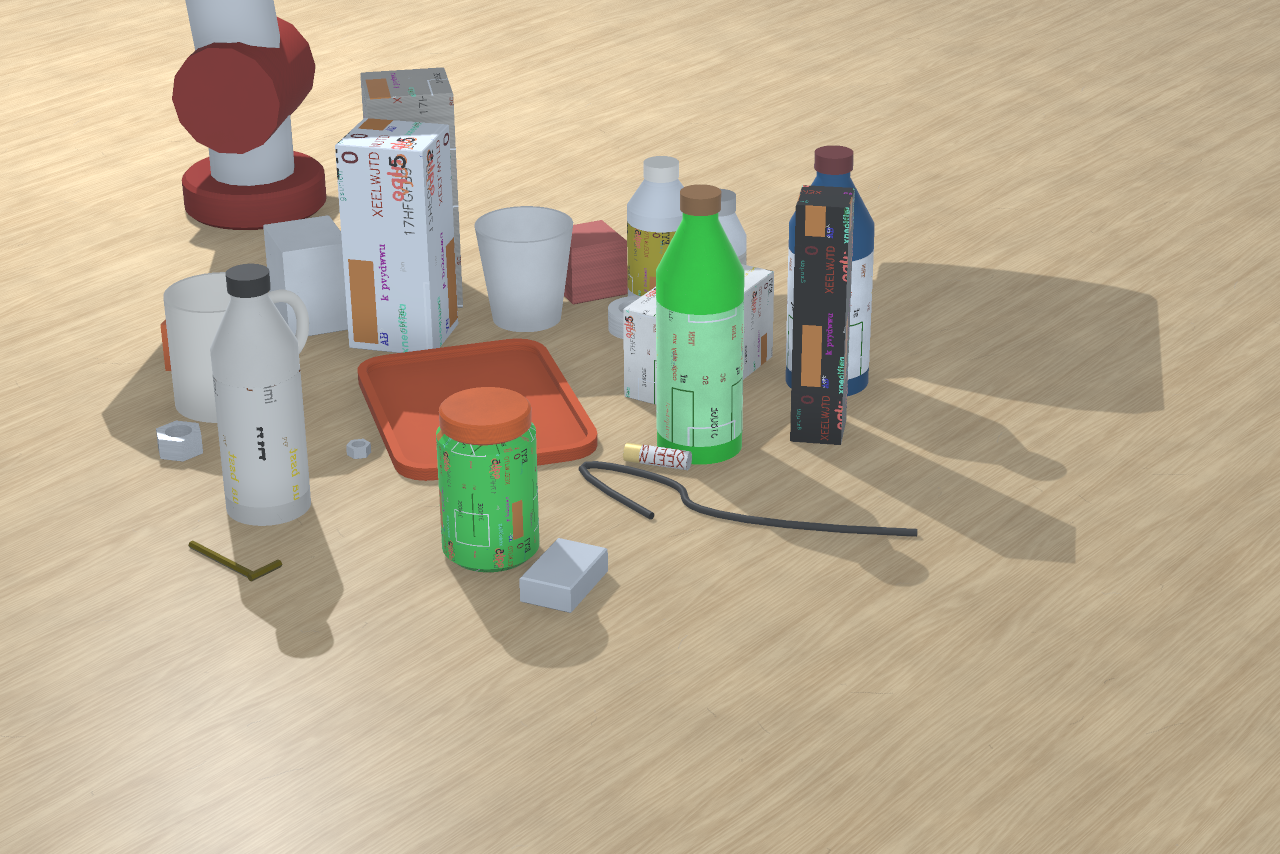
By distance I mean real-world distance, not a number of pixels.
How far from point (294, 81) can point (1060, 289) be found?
2.385ft

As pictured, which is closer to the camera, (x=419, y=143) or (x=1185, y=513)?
(x=1185, y=513)

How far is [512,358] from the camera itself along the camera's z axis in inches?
74.37

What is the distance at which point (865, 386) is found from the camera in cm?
184.1

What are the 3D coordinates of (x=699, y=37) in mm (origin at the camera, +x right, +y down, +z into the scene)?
(69, -452, 2674)

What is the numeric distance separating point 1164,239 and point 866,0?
2.616 feet

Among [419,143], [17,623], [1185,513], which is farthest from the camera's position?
[419,143]

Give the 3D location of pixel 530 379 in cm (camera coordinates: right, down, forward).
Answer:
(-8.8, -3.8, 185.3)

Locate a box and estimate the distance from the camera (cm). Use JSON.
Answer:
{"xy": [821, 313], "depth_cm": 170.6}

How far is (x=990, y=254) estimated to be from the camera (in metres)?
2.086

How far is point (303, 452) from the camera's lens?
5.404ft

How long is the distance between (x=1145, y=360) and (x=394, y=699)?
0.750m

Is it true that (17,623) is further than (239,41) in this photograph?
No

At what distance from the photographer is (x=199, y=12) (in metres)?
2.092

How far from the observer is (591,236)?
1994mm

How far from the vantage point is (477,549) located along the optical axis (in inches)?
61.91

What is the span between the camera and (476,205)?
2204 mm

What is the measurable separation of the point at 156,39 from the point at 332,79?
270 mm
